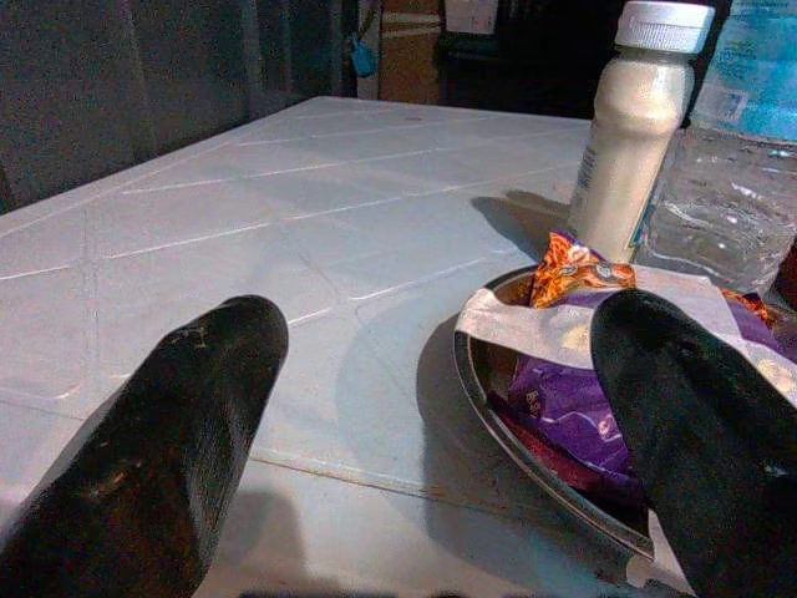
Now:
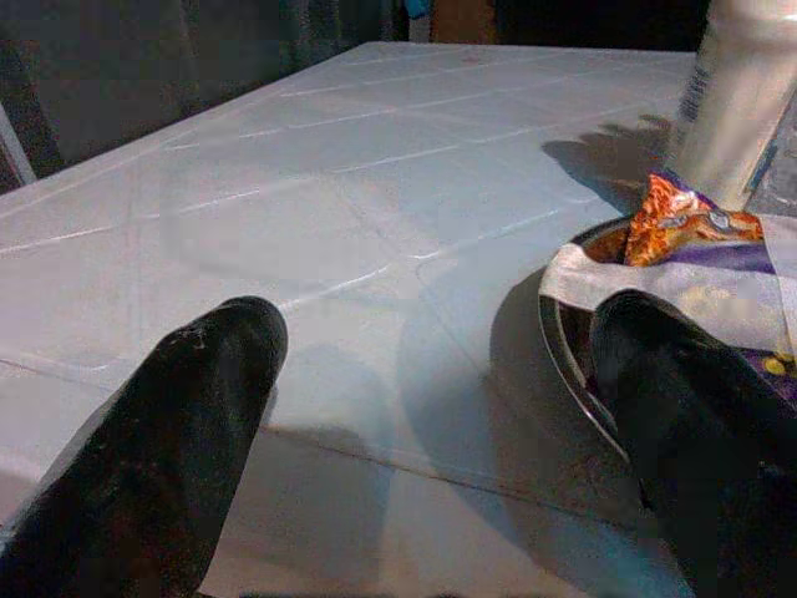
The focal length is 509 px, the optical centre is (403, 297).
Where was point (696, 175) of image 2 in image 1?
[591, 232]
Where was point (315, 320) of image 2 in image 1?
hidden
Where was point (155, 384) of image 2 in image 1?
on the gripper
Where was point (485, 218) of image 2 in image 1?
[418, 265]
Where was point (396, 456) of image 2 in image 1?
[333, 467]
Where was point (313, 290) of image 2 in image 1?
hidden
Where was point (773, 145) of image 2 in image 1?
[648, 211]
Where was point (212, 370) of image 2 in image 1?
on the gripper
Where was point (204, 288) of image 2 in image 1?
[160, 324]
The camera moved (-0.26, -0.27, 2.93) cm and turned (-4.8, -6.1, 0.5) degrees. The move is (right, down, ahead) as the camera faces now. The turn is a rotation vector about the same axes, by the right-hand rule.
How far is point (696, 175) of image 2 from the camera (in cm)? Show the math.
In image 1: (591, 232)
Lens distortion: small
With the camera's turn undone = (591, 232) rotated by (4.8, 6.1, -0.5) degrees = (658, 182)
Parallax in x = 658 - 696 = -38 px
Pixels from centre = 658 - 403 = 255 px
Depth = (focal length · move right - pixels from centre · move ahead) / parallax = (509 · (-0.26) - 255 · 2.93) / (-38) = (-132.34 - 747.15) / (-38) = -879.49 / (-38) = 23.1 cm
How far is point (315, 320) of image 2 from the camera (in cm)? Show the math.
In image 1: hidden, so can't triangulate
Depth ≈ 19.1 cm
